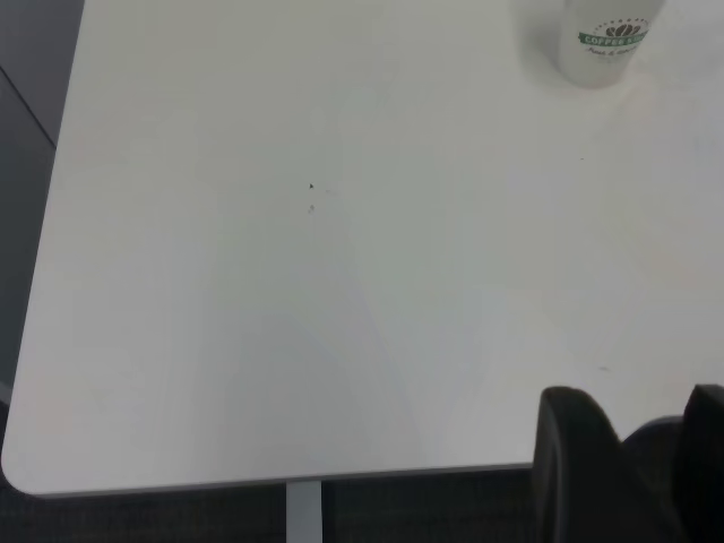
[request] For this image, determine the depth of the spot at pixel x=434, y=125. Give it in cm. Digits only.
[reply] 58.9
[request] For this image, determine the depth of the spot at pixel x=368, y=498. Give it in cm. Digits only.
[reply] 122.6
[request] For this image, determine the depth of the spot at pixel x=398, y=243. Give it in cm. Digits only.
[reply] 53.7
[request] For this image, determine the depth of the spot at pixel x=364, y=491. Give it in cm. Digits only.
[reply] 123.1
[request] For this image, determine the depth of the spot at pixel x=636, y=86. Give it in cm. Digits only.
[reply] 60.2
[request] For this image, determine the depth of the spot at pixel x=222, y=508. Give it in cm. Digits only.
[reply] 124.6
